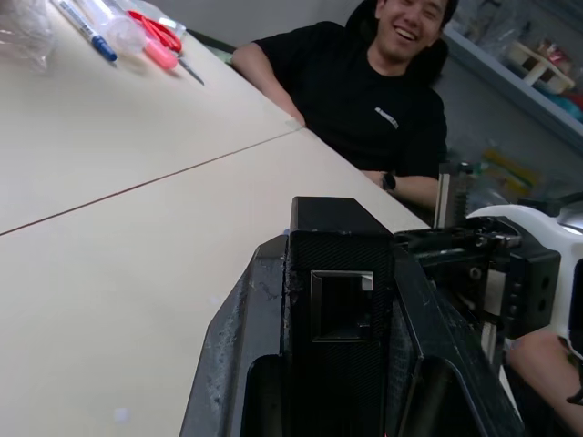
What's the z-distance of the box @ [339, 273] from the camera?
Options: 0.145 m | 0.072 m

0.072 m

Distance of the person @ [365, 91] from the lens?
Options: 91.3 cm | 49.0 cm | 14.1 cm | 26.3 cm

91.3 cm

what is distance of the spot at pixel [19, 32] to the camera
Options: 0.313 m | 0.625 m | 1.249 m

0.313 m

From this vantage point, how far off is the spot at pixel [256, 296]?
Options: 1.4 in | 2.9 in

2.9 in

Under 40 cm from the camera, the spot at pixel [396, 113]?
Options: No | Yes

No

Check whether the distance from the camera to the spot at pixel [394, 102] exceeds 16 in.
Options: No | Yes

Yes

